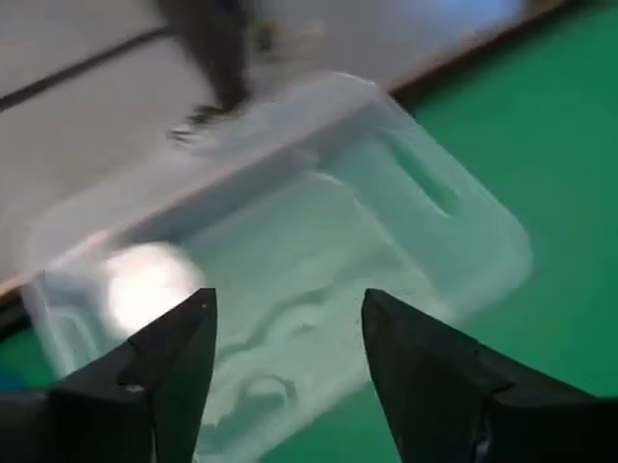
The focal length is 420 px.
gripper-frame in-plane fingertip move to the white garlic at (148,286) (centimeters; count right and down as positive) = [-6.4, 4.0]
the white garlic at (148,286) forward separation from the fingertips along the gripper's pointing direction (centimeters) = 9.2
